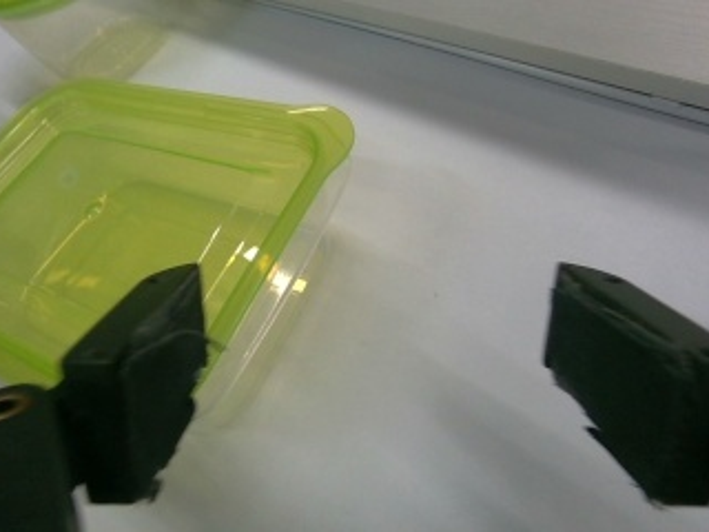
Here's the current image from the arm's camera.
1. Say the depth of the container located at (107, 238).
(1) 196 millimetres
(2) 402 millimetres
(1) 196 millimetres
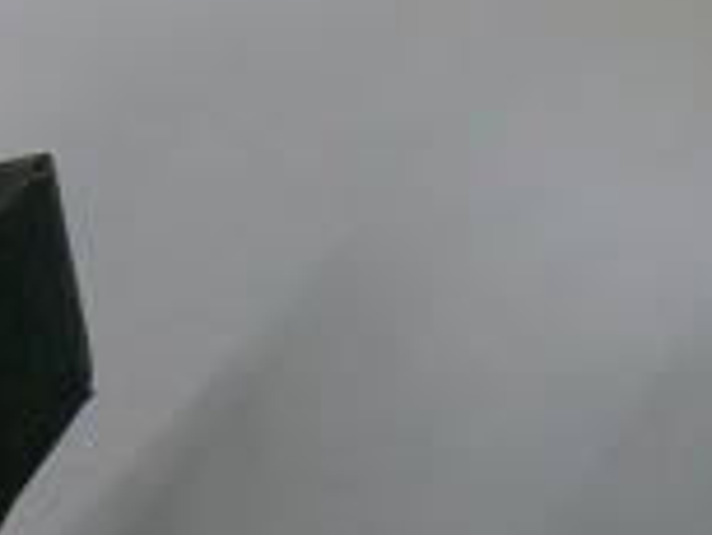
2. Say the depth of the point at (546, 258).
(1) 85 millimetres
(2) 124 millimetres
(2) 124 millimetres
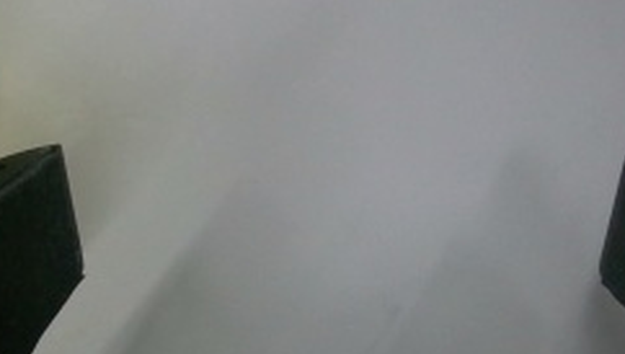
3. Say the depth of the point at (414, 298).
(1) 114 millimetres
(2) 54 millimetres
(1) 114 millimetres
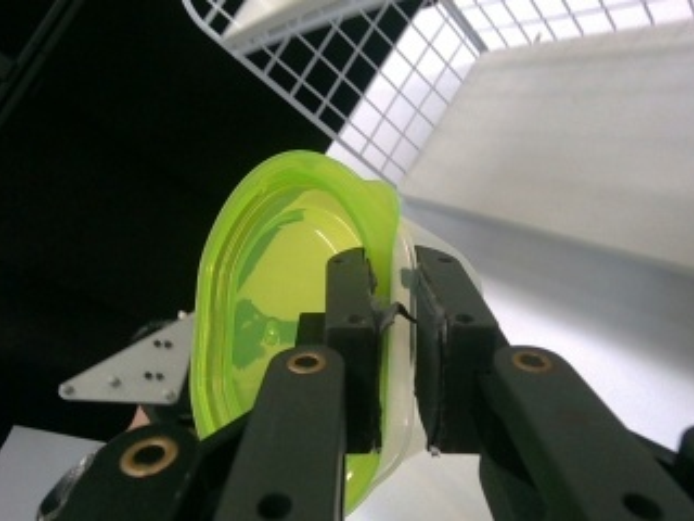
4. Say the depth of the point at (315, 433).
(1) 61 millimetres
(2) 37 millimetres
(1) 61 millimetres
